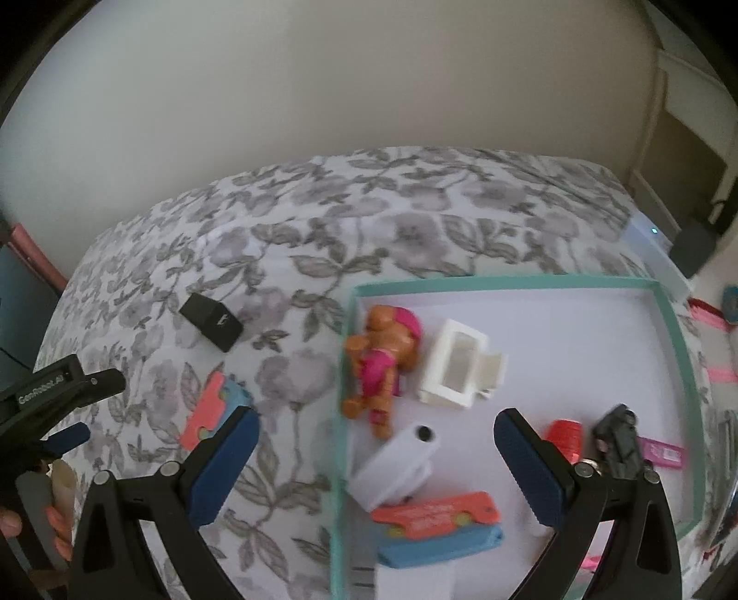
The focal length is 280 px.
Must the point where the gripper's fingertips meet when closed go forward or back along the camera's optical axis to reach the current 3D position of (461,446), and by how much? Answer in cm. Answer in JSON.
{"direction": "forward", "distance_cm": 3.4}

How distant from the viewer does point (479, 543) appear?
0.104 metres

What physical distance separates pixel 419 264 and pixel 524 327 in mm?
103

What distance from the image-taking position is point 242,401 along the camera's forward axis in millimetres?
187

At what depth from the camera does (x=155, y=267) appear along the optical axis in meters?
0.321

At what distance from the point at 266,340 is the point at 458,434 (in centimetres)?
16.7

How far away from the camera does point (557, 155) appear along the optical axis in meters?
0.336

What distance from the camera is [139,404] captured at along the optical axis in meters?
0.214

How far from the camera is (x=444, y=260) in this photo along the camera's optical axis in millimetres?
239

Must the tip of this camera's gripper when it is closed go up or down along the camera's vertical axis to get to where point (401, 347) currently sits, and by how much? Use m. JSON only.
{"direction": "up", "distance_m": 0.023}

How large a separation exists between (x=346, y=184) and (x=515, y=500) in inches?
14.09

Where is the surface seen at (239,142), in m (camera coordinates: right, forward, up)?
(-0.235, 0.378, 0.318)

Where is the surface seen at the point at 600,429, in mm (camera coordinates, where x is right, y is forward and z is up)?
(142, 127, -66)

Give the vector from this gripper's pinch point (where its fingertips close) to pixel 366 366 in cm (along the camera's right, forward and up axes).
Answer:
(-0.6, 2.8, 1.4)

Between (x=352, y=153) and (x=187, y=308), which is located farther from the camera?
(x=352, y=153)

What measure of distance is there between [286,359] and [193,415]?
0.296ft

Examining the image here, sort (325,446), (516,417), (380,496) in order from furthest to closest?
(325,446) → (380,496) → (516,417)

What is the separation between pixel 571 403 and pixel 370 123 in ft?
1.427

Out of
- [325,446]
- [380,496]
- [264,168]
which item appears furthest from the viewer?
[264,168]

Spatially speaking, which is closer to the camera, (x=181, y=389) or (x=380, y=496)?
(x=380, y=496)

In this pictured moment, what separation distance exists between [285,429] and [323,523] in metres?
0.073

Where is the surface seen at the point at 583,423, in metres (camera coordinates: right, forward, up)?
(0.147, 0.151, -0.069)

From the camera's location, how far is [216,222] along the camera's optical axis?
1.101ft

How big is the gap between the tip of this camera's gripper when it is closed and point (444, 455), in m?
0.071

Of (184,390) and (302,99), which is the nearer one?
(184,390)

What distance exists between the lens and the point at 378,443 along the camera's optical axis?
172 mm

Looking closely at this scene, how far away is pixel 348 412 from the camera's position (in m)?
0.156
